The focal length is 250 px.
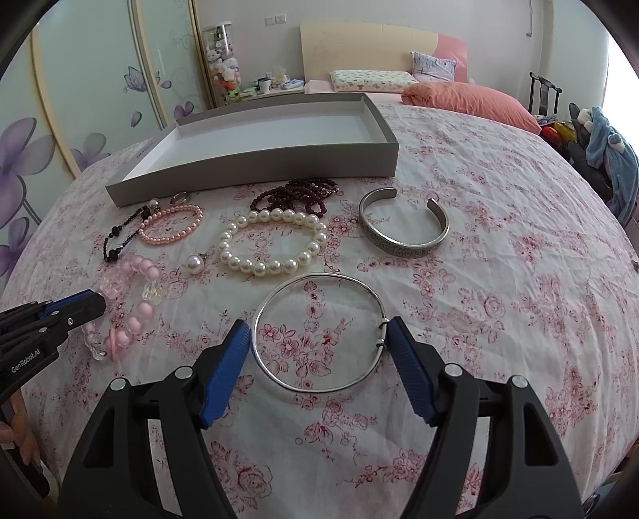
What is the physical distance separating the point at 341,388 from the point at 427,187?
17.9 cm

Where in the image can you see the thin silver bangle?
(319, 279)

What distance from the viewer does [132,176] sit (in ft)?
0.823

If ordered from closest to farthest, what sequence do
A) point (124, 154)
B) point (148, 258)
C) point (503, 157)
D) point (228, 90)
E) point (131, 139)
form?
point (148, 258)
point (503, 157)
point (124, 154)
point (131, 139)
point (228, 90)

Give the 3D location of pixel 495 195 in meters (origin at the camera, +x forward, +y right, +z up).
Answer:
(0.193, 0.175, 0.063)

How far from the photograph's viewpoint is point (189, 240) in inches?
7.02

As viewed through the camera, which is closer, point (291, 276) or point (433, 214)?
point (291, 276)

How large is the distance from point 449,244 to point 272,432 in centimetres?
16.0

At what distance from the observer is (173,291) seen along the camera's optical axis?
14.8cm

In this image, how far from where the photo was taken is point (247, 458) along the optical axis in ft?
0.277

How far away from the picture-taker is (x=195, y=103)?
1529 millimetres

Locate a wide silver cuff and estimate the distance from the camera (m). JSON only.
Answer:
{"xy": [403, 229], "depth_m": 0.169}

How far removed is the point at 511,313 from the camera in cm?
11.8

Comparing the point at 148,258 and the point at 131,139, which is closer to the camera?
the point at 148,258

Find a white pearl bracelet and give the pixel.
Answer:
[276, 239]

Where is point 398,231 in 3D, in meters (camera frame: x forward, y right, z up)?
(0.168, 0.056, 0.020)

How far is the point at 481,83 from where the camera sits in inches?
62.76

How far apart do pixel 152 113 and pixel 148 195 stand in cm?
147.9

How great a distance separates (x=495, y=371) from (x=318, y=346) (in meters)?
0.101

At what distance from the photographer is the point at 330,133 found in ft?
0.907
